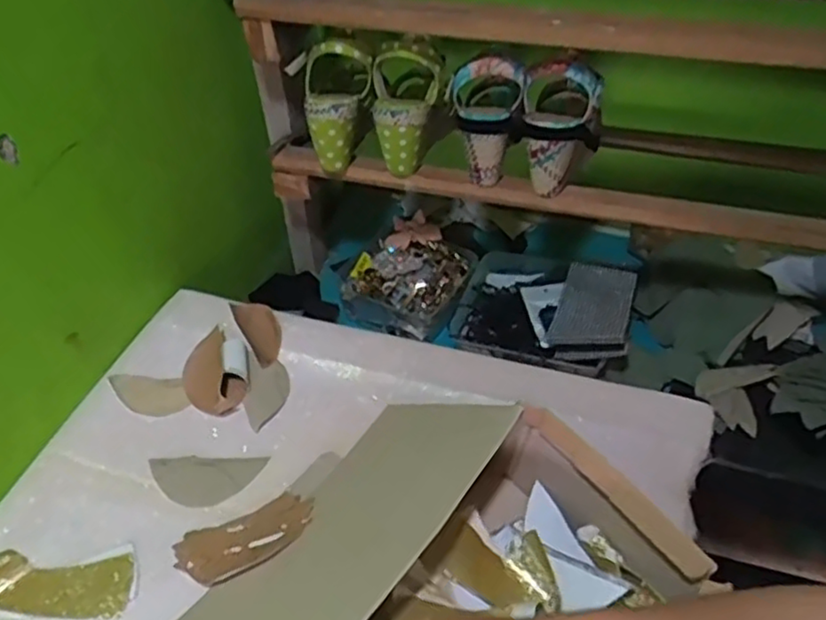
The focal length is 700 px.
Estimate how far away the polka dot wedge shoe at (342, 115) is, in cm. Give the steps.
Edge pixels: (343, 38), (327, 174)
Actual size across the view ≈ 15.7 cm
Size in the image = sqrt((343 - 327)^2 + (174 - 38)^2) = 137 px
Depth = focal length * actual size / size in the image = 700 * 15.7 / 137 = 80.2 cm
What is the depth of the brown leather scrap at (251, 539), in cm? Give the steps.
Edge pixels: (174, 566), (312, 510)
Actual size across the view ≈ 13.0 cm
Size in the image = sqrt((312 - 174)^2 + (566 - 510)^2) = 149 px
Depth = focal length * actual size / size in the image = 700 * 13.0 / 149 = 61.1 cm
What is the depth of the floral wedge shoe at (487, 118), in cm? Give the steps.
Edge pixels: (505, 57), (473, 183)
Actual size across the view ≈ 14.2 cm
Size in the image = sqrt((505 - 473)^2 + (183 - 57)^2) = 130 px
Depth = focal length * actual size / size in the image = 700 * 14.2 / 130 = 76.5 cm
